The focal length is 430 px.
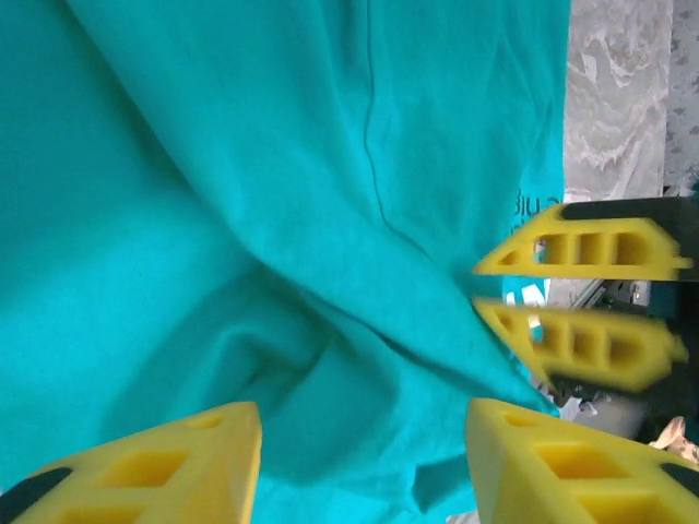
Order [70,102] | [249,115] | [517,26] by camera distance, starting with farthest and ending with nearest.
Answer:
[517,26]
[249,115]
[70,102]

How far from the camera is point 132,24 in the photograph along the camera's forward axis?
0.11 metres

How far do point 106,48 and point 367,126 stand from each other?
3.74 inches

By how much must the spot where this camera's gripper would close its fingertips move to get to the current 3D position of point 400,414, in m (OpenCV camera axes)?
(0.012, 0.010, 0.033)

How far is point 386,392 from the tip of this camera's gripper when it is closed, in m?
0.04

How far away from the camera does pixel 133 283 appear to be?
0.450ft

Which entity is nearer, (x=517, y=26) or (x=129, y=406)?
(x=129, y=406)

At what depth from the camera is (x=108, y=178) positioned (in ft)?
0.41

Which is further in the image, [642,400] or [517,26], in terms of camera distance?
[517,26]

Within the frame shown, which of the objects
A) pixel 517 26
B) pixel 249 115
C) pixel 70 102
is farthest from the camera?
pixel 517 26

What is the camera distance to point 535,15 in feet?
0.90

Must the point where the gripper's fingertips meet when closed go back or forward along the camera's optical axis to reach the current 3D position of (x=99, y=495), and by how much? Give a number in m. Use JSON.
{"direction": "back", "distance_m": 0.035}

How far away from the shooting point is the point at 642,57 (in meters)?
0.43

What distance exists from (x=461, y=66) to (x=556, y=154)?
146 millimetres

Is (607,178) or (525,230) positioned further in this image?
(607,178)

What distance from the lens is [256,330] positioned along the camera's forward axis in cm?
15.2

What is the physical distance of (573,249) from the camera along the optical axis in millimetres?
148

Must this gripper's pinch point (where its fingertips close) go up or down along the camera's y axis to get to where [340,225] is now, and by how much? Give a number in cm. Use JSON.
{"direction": "up", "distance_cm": 4.8}

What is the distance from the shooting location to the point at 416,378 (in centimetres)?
13.4

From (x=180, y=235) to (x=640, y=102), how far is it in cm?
49.5

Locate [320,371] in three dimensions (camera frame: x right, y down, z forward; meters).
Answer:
(-0.012, 0.037, 0.144)

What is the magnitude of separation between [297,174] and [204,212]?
0.03m

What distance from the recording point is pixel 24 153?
0.372 ft

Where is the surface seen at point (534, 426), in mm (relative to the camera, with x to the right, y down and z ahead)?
(32, 29, 75)

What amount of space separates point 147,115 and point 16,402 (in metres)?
0.09

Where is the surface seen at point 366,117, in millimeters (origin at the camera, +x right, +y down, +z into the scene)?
(5, -60, 176)

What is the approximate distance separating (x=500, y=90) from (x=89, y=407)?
257 mm
